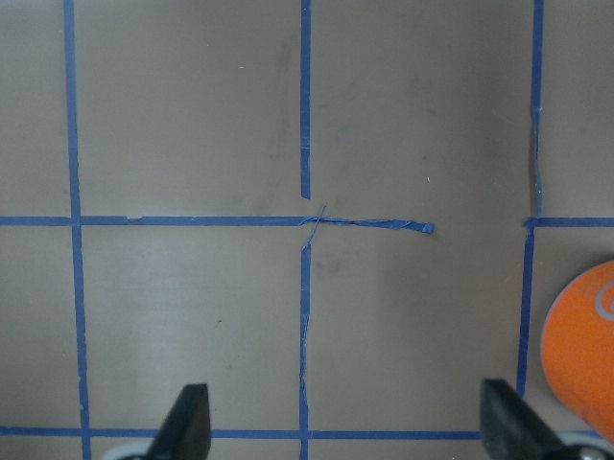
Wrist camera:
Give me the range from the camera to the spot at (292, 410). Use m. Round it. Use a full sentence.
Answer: The spot at (292, 410) is at a depth of 0.49 m.
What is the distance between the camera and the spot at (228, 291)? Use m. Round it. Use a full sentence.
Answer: From the viewpoint of this photo, the spot at (228, 291) is 0.48 m away.
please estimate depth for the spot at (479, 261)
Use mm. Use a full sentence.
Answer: The distance between the lens and the spot at (479, 261) is 475 mm.
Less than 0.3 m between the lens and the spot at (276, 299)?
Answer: no
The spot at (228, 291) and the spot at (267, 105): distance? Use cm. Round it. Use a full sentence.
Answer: The Euclidean distance from the spot at (228, 291) to the spot at (267, 105) measures 20 cm.
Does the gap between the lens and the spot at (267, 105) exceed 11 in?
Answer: yes
